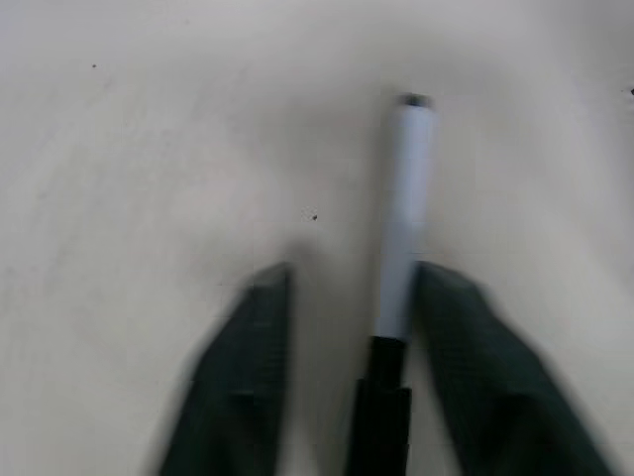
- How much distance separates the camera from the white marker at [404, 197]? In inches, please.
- 4.2 inches
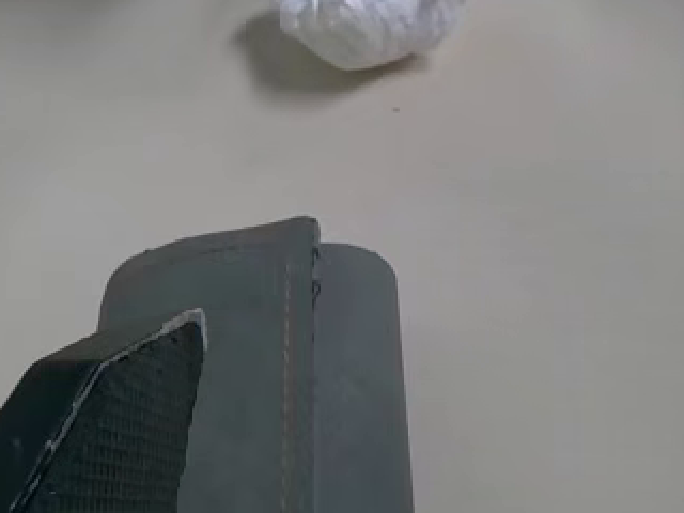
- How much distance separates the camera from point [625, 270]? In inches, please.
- 7.6 inches
